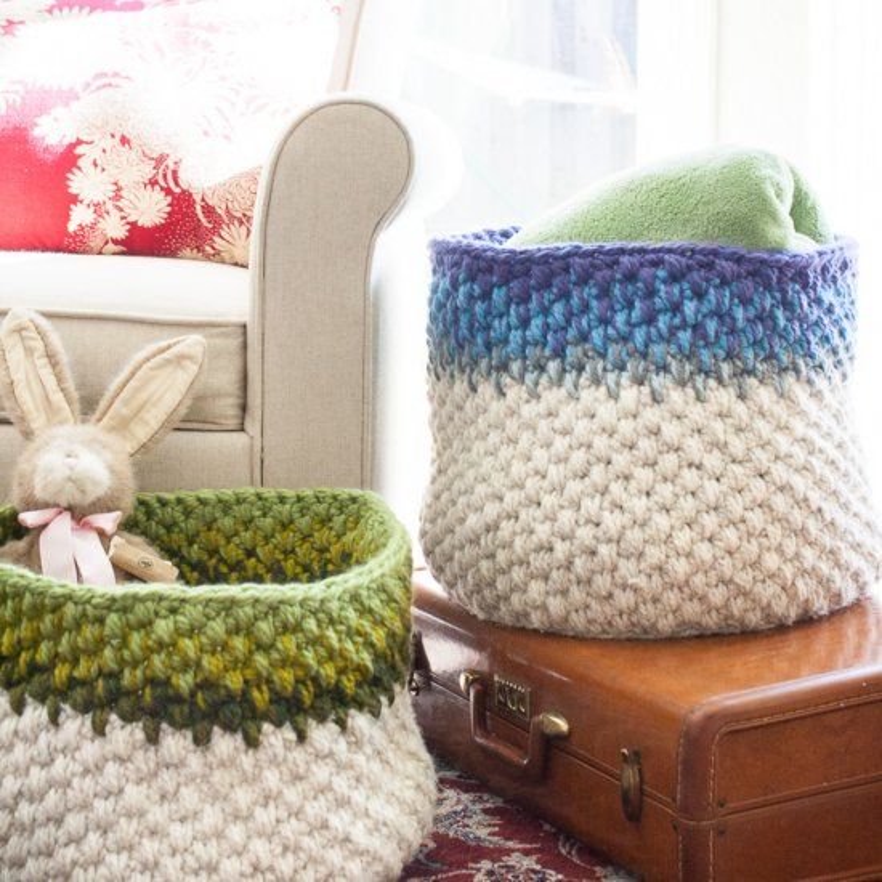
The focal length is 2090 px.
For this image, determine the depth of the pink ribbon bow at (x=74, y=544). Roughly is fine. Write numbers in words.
Five feet.

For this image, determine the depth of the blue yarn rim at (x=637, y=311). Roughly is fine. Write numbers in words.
Five feet.

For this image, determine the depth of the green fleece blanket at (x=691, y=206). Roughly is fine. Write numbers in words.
Five feet.

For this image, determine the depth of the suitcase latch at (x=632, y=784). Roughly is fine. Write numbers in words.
Five feet.

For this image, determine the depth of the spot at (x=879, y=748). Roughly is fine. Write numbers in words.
Five feet.

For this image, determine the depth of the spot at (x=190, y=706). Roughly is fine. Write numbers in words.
Five feet.

